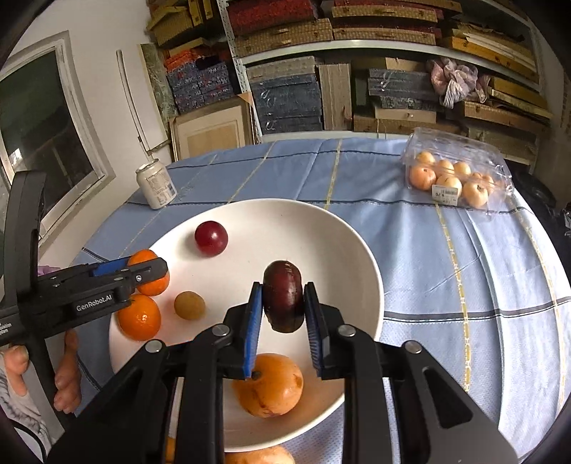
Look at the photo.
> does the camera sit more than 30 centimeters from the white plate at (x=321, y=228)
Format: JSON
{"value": false}
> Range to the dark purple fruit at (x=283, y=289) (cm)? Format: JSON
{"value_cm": 11}
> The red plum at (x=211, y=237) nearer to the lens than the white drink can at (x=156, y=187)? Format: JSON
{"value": true}
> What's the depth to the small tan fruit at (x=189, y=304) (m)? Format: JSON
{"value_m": 0.17}
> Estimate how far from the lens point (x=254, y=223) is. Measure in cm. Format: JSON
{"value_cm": 26}
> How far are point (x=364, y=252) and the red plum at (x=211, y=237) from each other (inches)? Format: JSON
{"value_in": 6}
